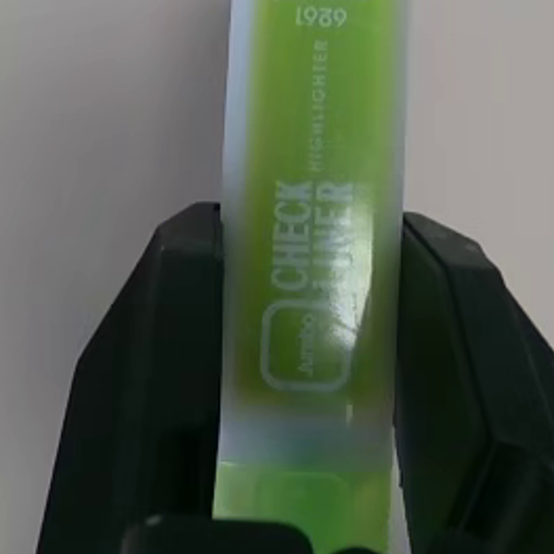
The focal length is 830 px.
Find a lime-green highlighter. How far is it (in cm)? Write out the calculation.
Pixel: (313, 152)
Endpoints: (224, 225), (398, 230)
Span in the image = √((398 - 224)² + (230 - 225)²) = 174 px
True span ≈ 2.3 cm
Depth = focal length · true span / span in the image = 830 · 2.3 / 174 = 11.0 cm
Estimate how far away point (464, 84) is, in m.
0.16
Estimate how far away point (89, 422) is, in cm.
7.8
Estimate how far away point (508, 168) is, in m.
0.16
